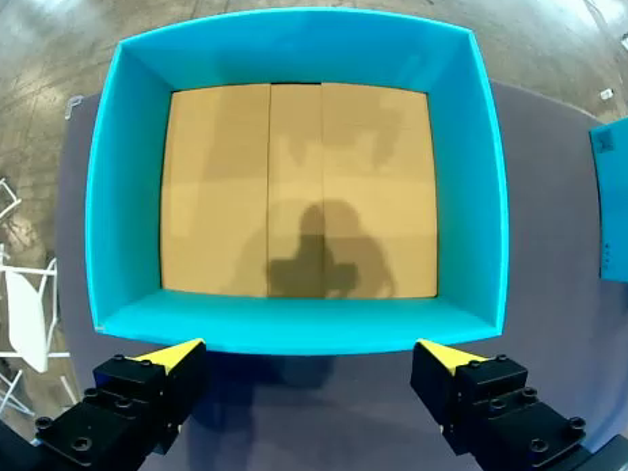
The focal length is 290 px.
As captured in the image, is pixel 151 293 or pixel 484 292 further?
pixel 151 293

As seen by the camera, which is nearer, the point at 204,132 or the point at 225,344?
the point at 225,344

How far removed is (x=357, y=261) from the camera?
339 millimetres

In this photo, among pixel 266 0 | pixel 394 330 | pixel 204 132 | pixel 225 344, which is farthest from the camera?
pixel 266 0

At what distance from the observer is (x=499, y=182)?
0.206 meters

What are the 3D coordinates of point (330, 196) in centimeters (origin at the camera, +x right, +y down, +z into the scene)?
(1.9, -4.7, 33.8)

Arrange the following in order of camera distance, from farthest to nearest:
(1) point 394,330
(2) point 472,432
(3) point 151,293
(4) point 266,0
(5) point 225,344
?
(4) point 266,0
(3) point 151,293
(1) point 394,330
(5) point 225,344
(2) point 472,432

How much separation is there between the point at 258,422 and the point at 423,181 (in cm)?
40.0

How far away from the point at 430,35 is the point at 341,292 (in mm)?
306

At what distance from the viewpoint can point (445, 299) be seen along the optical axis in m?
0.316

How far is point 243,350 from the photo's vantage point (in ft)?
0.662

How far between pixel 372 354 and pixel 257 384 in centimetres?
15.8

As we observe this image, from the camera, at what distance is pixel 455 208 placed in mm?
294

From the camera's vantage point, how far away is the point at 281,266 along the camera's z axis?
338 mm

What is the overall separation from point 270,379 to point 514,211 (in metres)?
0.419

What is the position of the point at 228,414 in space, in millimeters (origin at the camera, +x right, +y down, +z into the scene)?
(-122, 257, 341)

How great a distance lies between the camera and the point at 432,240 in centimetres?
34.0

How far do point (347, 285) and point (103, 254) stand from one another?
0.272 meters

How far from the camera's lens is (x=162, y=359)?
83 millimetres

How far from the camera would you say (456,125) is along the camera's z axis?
0.897ft

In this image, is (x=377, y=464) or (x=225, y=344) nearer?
(x=225, y=344)

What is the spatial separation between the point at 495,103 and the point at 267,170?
1.189 feet

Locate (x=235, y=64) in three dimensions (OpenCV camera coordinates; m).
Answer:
(-0.093, -0.202, 0.287)
